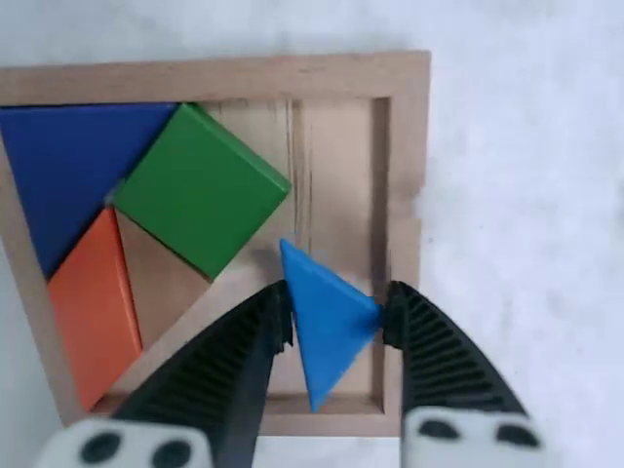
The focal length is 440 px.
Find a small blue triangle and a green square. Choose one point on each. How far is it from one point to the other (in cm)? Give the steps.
Small blue triangle: pixel (327, 322), depth: about 12.0 cm
Green square: pixel (200, 190), depth: about 11.9 cm
Offset in the image plane: about 5.0 cm
Depth offset = 12.0 - 11.9 = 0.1 cm
Distance = sqrt(offset in the image plane^2 + depth offset^2) = sqrt(5.0^2 + 0.1^2) = 5.0 cm
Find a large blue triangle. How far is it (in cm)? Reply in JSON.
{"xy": [68, 156], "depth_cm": 12.0}
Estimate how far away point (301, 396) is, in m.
0.155
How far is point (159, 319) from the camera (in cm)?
13.6
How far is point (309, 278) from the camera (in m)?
0.116
